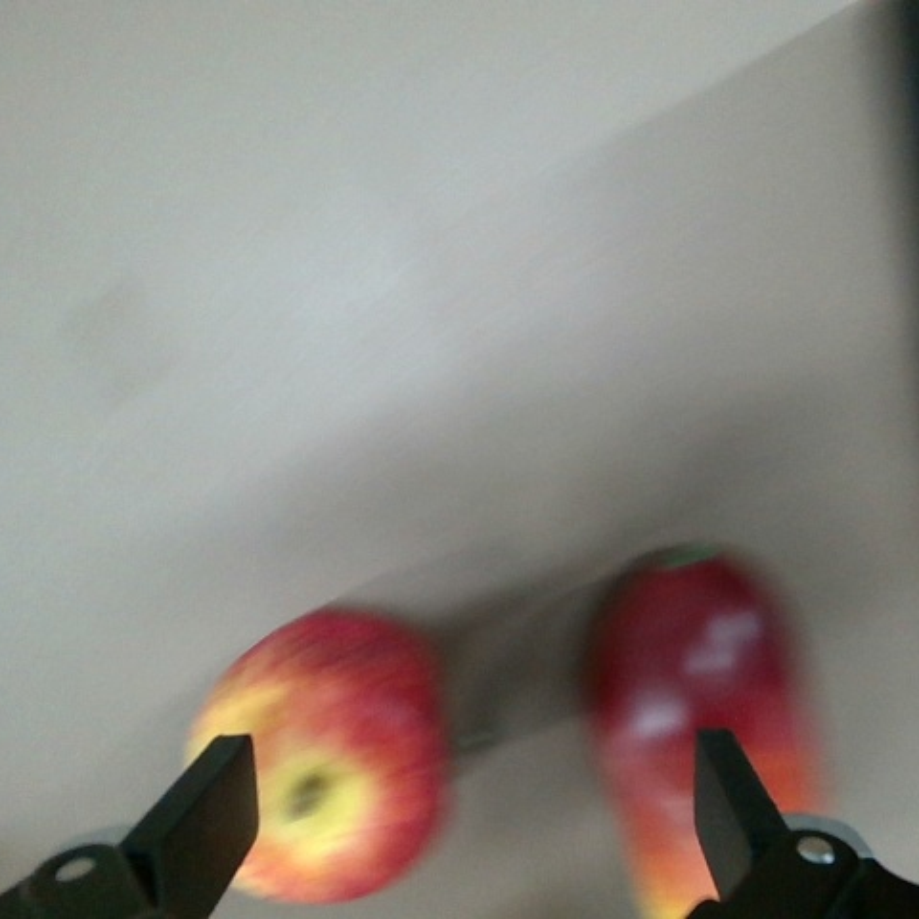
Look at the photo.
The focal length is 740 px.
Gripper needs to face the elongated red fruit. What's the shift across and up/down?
2.2 inches right and 0.1 inches up
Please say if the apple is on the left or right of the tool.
Left
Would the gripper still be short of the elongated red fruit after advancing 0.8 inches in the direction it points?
Yes
